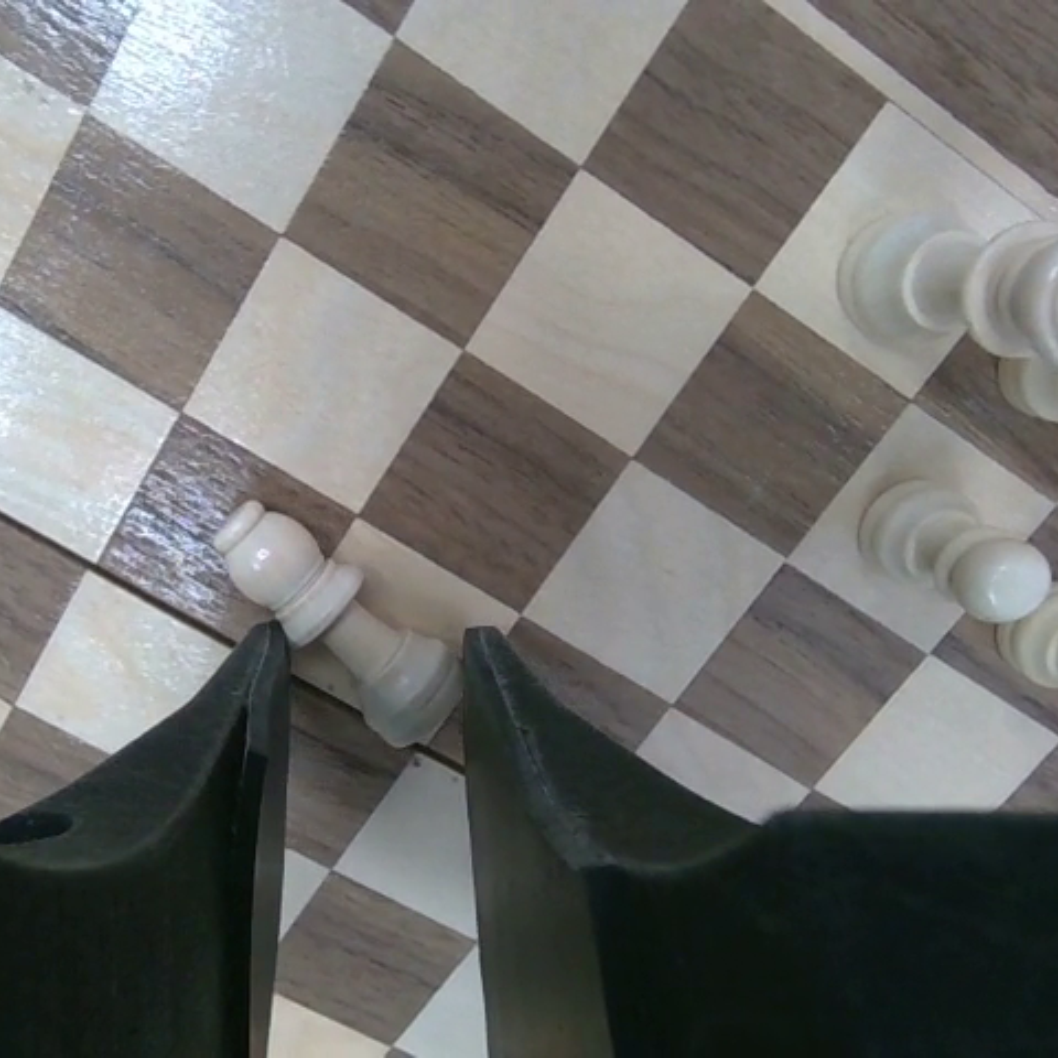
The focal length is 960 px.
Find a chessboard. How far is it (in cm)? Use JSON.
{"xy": [366, 263], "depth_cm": 13.6}
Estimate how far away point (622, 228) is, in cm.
13.5
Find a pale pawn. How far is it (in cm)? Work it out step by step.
Pixel: (406, 666)
Edge pixels: (234, 513), (441, 720)
Size in pixels = √((441 − 234)² + (720 − 513)²) = 293 px
True size ≈ 4.5 cm
Distance = focal length × true size / size in pixels = 960 × 4.5 / 293 = 14.7 cm
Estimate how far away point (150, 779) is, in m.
0.085
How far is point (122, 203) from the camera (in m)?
0.133
